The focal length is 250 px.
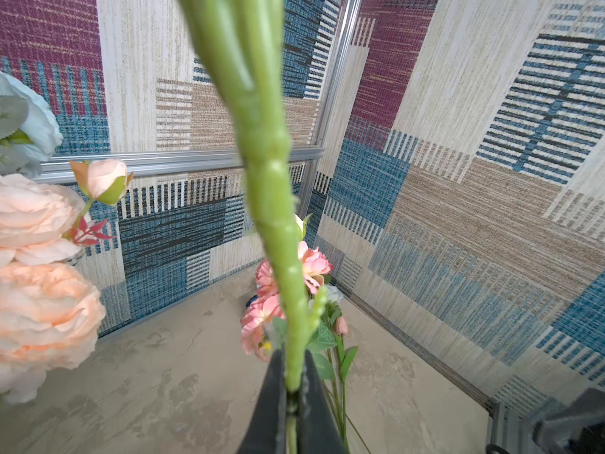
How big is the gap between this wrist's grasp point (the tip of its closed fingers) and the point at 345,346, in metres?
0.65

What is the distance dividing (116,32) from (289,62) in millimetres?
363

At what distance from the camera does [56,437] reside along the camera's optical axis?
40.8cm

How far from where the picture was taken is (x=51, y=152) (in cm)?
20.8

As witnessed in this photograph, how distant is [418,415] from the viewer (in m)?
0.59

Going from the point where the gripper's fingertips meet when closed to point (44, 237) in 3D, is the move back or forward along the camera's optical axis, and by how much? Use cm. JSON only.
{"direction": "forward", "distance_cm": 5.5}

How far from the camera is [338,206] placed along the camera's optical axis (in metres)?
0.85

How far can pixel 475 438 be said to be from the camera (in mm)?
585

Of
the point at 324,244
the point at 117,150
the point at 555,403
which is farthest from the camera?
the point at 324,244

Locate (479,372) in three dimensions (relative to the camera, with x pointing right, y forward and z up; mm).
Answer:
(463, 690, -355)

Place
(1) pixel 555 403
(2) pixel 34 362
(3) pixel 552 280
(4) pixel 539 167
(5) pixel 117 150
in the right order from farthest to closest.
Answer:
(1) pixel 555 403
(3) pixel 552 280
(4) pixel 539 167
(5) pixel 117 150
(2) pixel 34 362

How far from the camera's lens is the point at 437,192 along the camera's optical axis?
640mm

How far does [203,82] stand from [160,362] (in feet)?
1.79

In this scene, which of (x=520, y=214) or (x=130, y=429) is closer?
(x=130, y=429)

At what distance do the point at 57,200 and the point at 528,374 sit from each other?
894 millimetres

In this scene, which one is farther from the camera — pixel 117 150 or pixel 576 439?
pixel 117 150

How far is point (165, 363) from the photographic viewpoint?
542 millimetres

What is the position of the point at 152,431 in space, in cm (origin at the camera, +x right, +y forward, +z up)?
(-26.3, 44.7, -33.5)

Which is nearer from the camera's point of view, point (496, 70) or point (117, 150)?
point (117, 150)

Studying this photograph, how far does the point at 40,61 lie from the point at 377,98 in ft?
2.17

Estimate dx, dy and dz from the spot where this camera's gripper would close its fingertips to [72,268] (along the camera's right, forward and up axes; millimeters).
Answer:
(-144, 64, 23)

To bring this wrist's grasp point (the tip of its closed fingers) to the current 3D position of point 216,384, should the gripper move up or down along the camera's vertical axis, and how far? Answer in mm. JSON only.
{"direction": "down", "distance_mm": 258}

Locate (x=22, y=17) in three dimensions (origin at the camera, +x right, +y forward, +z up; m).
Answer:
(-0.332, 0.283, 0.232)

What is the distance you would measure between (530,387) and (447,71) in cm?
71.2

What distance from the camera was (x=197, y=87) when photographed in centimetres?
47.4

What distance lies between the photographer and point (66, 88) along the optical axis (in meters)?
0.34

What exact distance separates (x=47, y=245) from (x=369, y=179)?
70.8 centimetres
